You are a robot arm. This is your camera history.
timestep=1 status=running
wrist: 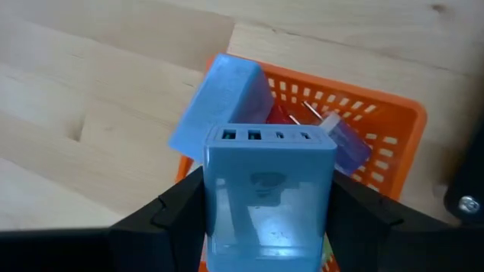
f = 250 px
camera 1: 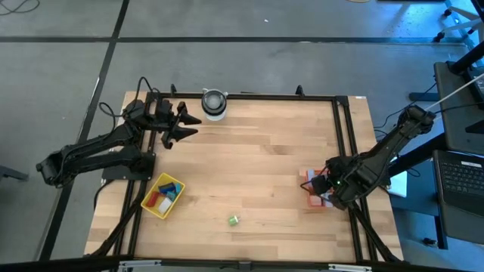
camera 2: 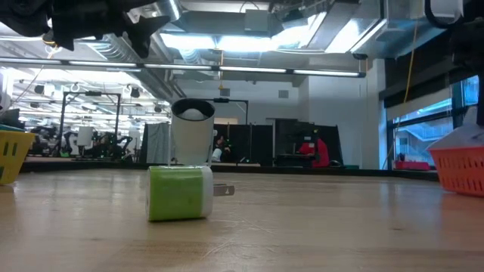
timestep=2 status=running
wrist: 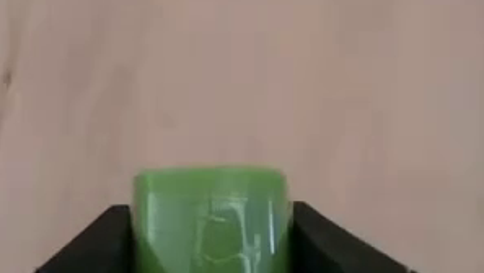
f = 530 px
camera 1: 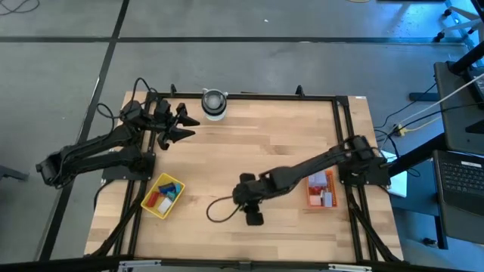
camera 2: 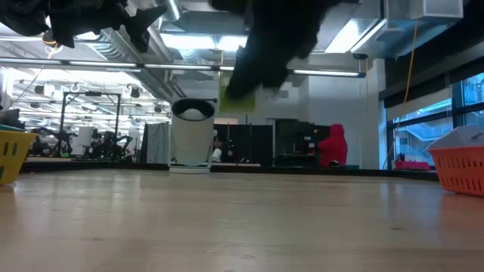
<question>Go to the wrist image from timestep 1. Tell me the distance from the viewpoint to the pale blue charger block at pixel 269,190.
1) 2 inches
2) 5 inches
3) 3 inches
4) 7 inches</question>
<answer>3)</answer>
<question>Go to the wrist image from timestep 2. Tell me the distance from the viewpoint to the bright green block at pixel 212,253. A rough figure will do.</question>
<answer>3 inches</answer>
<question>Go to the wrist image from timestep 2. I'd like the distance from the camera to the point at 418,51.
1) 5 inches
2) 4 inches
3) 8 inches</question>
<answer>3)</answer>
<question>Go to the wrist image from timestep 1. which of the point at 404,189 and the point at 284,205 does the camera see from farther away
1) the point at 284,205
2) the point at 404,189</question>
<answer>2)</answer>
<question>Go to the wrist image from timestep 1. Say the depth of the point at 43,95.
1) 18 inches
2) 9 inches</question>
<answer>2)</answer>
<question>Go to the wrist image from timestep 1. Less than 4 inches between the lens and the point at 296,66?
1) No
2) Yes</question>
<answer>1)</answer>
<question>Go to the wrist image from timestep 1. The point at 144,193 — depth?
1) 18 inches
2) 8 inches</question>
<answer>2)</answer>
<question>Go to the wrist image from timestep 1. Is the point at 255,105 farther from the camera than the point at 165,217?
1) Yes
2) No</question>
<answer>1)</answer>
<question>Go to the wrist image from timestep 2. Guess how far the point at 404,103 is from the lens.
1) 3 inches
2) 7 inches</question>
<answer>2)</answer>
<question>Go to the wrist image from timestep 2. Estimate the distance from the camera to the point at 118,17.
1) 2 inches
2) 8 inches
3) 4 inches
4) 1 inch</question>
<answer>2)</answer>
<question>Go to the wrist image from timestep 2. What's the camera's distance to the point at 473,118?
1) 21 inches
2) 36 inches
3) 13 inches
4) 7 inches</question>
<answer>4)</answer>
